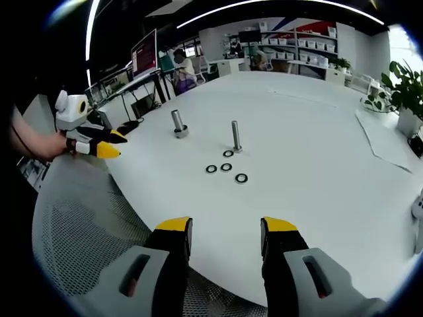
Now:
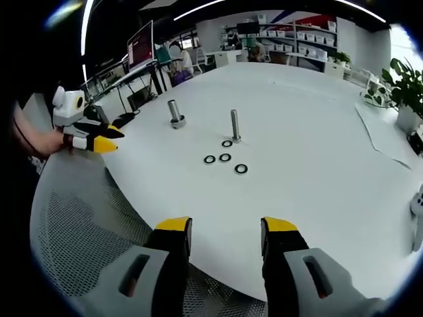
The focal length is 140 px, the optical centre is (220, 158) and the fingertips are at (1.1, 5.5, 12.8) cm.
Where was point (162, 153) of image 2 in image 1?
[165, 162]
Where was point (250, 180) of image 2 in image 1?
[250, 189]
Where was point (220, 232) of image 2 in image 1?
[221, 239]
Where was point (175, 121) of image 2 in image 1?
[178, 131]
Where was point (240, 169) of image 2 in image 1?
[240, 178]
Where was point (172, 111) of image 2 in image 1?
[175, 121]
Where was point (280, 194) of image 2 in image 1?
[279, 202]
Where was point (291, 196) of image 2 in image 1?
[290, 203]
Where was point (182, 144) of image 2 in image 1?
[185, 153]
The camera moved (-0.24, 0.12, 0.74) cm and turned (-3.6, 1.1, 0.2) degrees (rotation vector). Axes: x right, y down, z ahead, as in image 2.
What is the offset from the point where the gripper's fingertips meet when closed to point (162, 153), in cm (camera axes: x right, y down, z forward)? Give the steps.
Same point in image 1: (165, 162)
Lens distortion: small
With the camera's turn undone = (165, 162) rotated by (3.6, -1.1, -0.2) degrees = (162, 153)
Shift in x = 162 − 162 = 0 px, too small to triangulate
Estimated depth ≈ 26.5 cm
Right of the camera ≈ -11.8 cm
Down from the camera ≈ -0.9 cm
From the fingertips = (right, down, depth) − fingertips = (-11.8, -0.9, 26.5) − (1.1, 5.5, 12.8) = (-12.9, -6.4, 13.7) cm
Is that point where the fingertips would close? no
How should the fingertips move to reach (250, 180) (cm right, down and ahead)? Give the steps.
Same point in image 1: (250, 189)
Lens distortion: small
With the camera's turn undone = (250, 189) rotated by (3.6, -1.1, -0.2) degrees = (247, 180)
Shift in x = 247 − 250 = -3 px, too small to triangulate
Estimated depth ≈ 19.0 cm
Right of the camera ≈ 4.2 cm
Down from the camera ≈ 3.1 cm
From the fingertips = (right, down, depth) − fingertips = (4.2, 3.1, 19.0) − (1.1, 5.5, 12.8) = (3.1, -2.4, 6.2) cm
Is that point where the fingertips would close? no
